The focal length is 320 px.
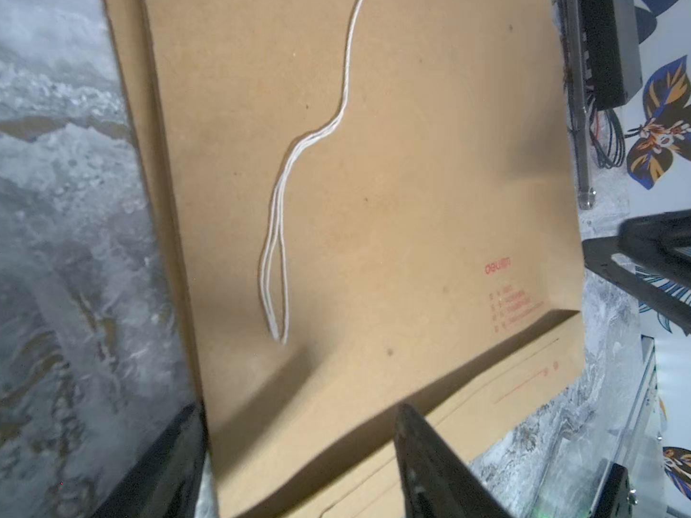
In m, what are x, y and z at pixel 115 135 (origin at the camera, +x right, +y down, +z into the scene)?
(-0.058, -0.029, 0.072)

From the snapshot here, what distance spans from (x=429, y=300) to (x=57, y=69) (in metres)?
0.150

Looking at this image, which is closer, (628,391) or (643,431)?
(628,391)

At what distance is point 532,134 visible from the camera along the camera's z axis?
21.5cm

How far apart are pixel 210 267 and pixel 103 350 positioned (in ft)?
0.107

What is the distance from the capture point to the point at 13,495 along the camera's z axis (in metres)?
0.064

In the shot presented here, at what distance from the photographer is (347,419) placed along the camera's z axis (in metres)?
0.129

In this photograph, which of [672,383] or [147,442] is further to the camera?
[672,383]

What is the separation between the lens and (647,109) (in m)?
0.449

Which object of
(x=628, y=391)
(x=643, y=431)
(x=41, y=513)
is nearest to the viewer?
(x=41, y=513)

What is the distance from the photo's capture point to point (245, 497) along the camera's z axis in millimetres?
102

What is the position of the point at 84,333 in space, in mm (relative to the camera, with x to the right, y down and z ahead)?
(-64, 17, 71)

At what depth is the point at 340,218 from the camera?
0.391 feet

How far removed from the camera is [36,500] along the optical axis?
0.067 m

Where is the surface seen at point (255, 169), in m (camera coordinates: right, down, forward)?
(-0.029, -0.026, 0.097)

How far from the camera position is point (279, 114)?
100 millimetres

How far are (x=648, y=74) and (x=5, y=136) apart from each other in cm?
60.5

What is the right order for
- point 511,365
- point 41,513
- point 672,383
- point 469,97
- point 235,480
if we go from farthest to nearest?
point 672,383 → point 511,365 → point 469,97 → point 235,480 → point 41,513

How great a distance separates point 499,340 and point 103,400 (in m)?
0.190

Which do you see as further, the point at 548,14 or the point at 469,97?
the point at 548,14

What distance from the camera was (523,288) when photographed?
8.36 inches

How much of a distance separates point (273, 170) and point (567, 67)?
0.296m

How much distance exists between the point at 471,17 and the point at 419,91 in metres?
0.061
